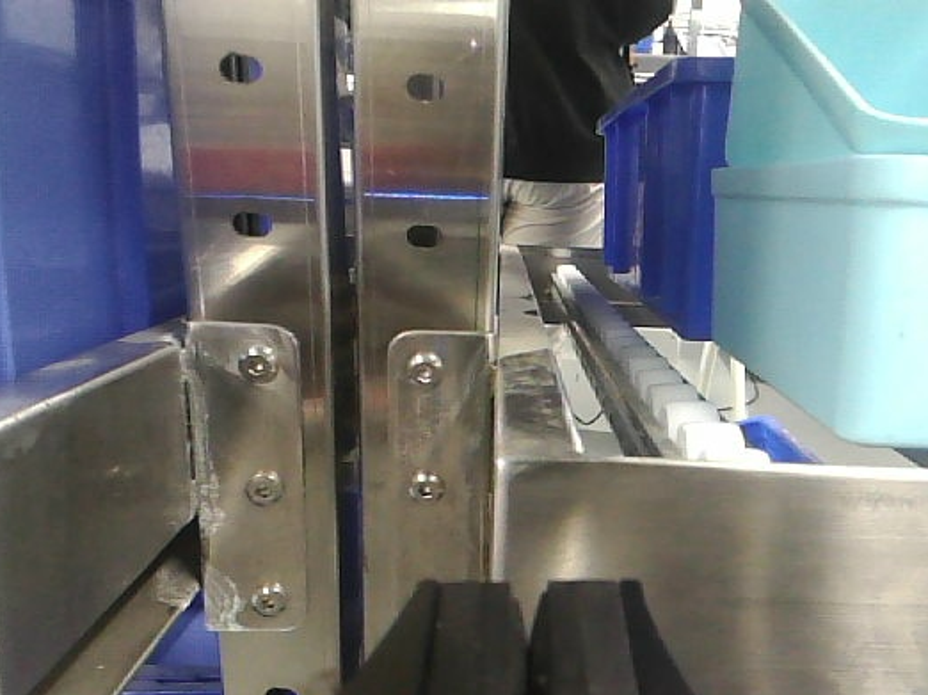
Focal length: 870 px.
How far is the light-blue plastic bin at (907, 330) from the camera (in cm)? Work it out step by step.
True span ~ 10.6 cm
Edge pixels: (907, 157), (907, 447)
Span in the image = 447 - 157 = 290 px
Depth = focal length * true span / span in the image = 870 * 10.6 / 290 = 31.8 cm
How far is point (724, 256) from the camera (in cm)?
51.0
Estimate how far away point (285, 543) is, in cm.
33.8
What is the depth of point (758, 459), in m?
0.319
